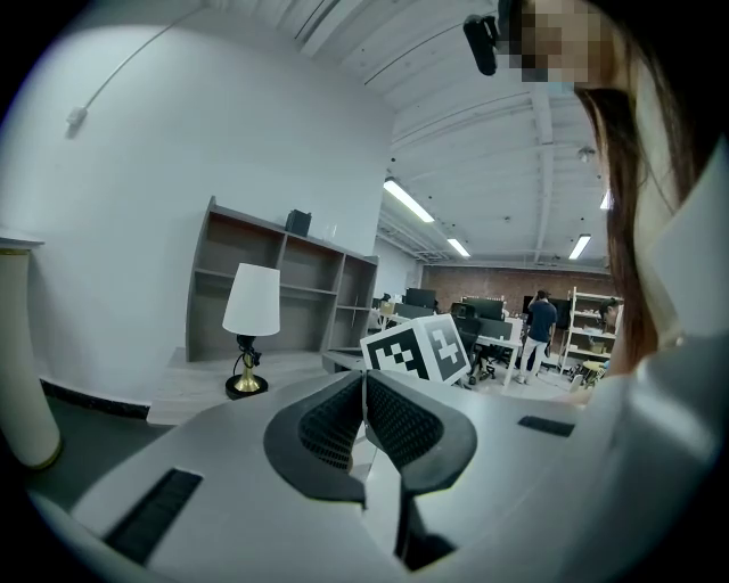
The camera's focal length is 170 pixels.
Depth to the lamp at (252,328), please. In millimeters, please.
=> Around 361 mm
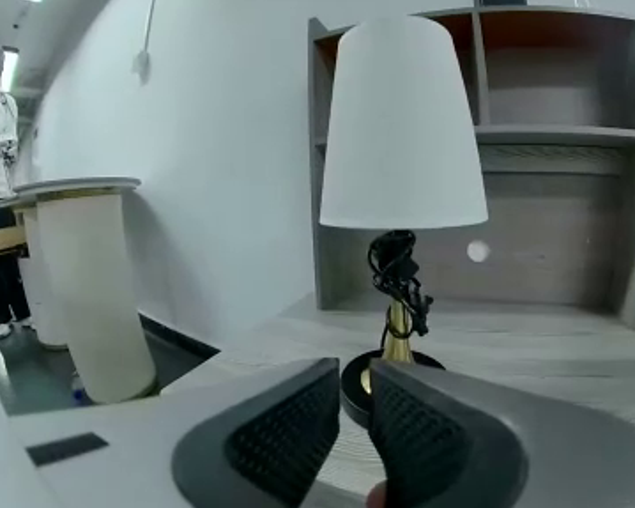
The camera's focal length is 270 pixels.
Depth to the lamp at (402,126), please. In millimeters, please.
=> Around 163 mm
